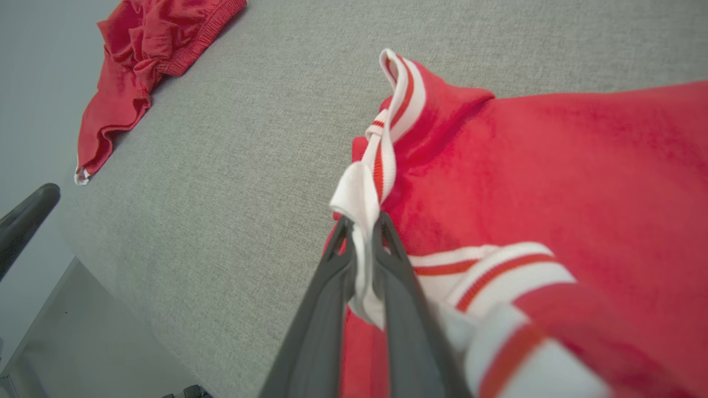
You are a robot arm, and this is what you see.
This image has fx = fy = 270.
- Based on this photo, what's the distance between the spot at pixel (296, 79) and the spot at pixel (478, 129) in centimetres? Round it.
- The estimated distance from the spot at pixel (478, 129) to the spot at pixel (296, 79) is 17 cm.
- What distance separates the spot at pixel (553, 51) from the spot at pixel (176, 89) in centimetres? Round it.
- The distance from the spot at pixel (553, 51) to the spot at pixel (176, 89) is 38 cm.
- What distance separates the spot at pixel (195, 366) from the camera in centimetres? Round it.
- The spot at pixel (195, 366) has a depth from the camera of 18 cm.
